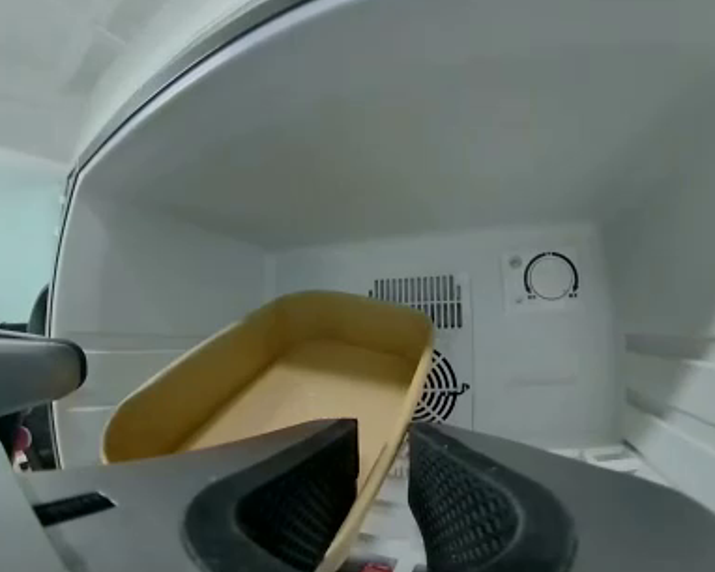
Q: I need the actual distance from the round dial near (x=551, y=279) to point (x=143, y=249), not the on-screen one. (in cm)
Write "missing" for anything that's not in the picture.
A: Looks like 33.3 centimeters.
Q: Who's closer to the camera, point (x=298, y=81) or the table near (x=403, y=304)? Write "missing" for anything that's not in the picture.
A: missing
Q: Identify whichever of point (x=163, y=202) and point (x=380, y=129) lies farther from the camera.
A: Point (x=163, y=202) is deeper.
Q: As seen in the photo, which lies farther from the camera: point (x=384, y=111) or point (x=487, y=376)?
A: Point (x=487, y=376).
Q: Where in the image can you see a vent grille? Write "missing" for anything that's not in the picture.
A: (x=420, y=294)
